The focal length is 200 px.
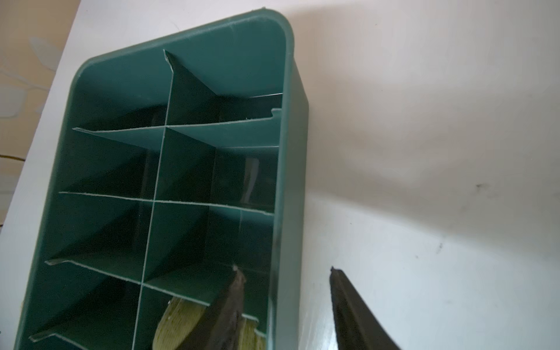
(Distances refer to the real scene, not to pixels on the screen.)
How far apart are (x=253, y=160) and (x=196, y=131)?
59 mm

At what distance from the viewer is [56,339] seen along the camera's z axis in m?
0.173

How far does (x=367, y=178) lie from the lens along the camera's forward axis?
170 mm

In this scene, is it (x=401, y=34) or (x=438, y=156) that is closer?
(x=438, y=156)

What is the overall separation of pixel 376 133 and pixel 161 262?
8.26 inches

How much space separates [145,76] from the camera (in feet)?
0.636

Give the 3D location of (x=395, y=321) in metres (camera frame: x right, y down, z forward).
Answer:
(0.082, 0.108, 0.149)

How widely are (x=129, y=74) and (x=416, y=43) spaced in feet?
0.882

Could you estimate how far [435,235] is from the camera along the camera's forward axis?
149mm

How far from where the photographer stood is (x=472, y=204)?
0.144 metres

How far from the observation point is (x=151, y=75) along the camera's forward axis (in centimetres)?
19.1

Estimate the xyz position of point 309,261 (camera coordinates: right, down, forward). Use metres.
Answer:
(0.020, 0.076, 0.176)

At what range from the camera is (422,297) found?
0.479 ft

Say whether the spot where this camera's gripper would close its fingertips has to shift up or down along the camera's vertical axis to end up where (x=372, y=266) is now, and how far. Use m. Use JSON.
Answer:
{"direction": "down", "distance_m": 0.023}

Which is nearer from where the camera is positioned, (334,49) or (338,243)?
(338,243)

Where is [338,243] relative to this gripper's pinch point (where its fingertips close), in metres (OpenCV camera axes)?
(0.046, 0.009, 0.076)

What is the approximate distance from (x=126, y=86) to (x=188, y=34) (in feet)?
0.379

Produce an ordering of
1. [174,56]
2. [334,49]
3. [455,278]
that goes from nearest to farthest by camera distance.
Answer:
1. [455,278]
2. [174,56]
3. [334,49]

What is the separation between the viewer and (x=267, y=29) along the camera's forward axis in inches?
5.16

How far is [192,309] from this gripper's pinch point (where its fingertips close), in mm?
96

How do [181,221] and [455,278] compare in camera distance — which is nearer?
[455,278]

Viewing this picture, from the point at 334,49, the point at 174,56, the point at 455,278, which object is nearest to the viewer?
the point at 455,278

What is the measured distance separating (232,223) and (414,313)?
6.61 inches

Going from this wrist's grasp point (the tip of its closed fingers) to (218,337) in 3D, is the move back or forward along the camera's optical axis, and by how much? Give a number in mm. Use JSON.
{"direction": "back", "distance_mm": 35}

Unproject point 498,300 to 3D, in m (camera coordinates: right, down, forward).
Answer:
(0.143, 0.082, 0.132)

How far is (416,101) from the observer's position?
16.6cm

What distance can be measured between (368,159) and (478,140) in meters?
0.078
